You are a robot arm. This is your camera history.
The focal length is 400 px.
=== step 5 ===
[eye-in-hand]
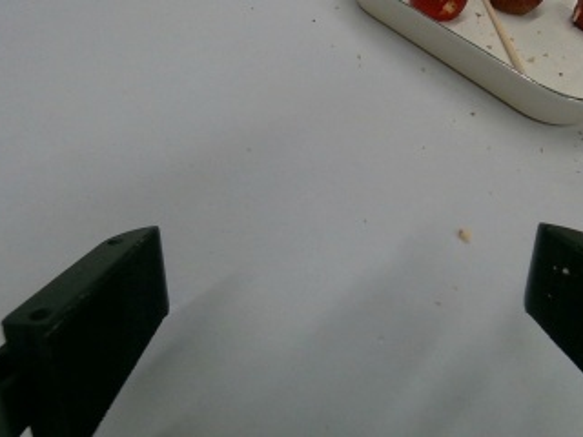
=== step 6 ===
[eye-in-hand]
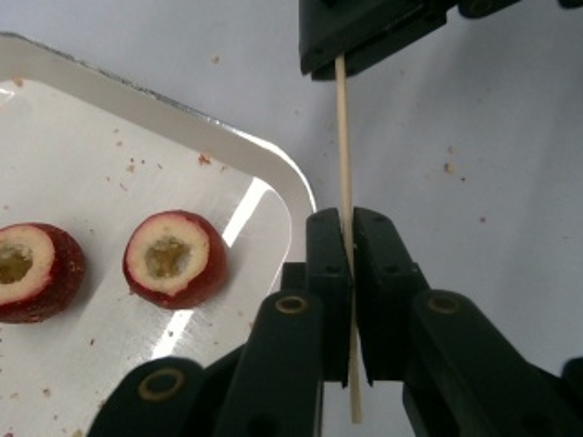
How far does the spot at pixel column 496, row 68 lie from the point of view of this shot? It's about 16.1 cm away.
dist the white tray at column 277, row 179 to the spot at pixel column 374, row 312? approx 7.9 cm
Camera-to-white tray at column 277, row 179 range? I'd estimate 13.9 cm.
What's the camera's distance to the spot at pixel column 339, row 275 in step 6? It's roughly 7.1 cm from the lens.
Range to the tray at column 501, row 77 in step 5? Looks like 16.2 cm.
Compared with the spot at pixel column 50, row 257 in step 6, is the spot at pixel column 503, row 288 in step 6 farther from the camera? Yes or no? yes
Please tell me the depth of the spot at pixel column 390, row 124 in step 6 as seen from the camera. I'd say 15.4 cm.
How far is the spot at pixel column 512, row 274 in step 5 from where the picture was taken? Looks like 12.7 cm.
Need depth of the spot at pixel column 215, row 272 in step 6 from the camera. It's about 12.2 cm away.
